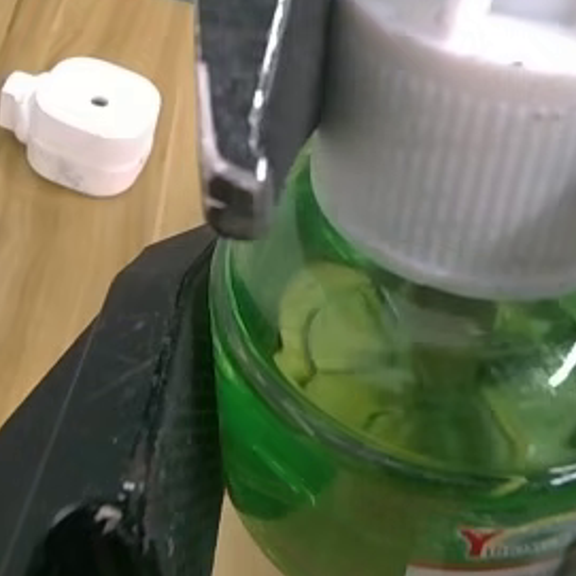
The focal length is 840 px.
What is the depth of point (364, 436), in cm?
6.3
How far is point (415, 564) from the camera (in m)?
0.067
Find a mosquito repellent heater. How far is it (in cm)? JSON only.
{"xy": [79, 126], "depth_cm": 37.8}
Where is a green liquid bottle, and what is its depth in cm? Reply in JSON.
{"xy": [453, 396], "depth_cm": 6.2}
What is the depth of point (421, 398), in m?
0.062
